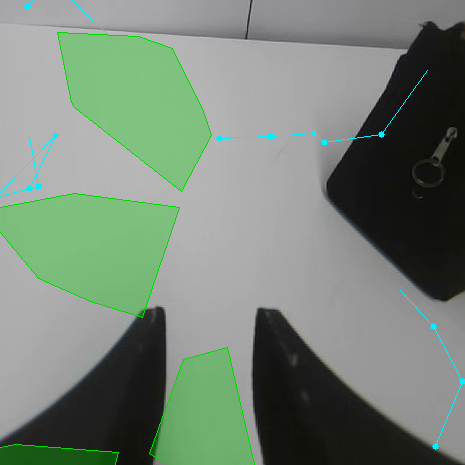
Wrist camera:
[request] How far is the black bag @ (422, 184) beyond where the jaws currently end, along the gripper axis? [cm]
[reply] 28.3 centimetres.
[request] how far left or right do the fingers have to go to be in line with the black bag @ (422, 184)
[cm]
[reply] 17.9 centimetres right.
